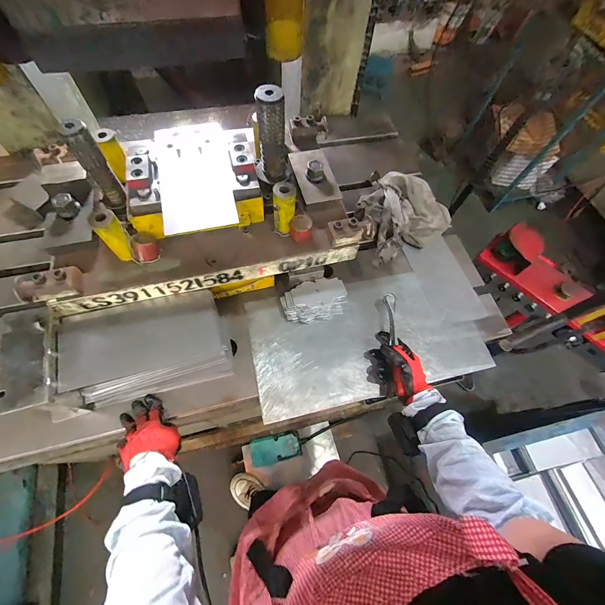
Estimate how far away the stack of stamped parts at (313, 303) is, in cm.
65.4
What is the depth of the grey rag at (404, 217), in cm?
75.9
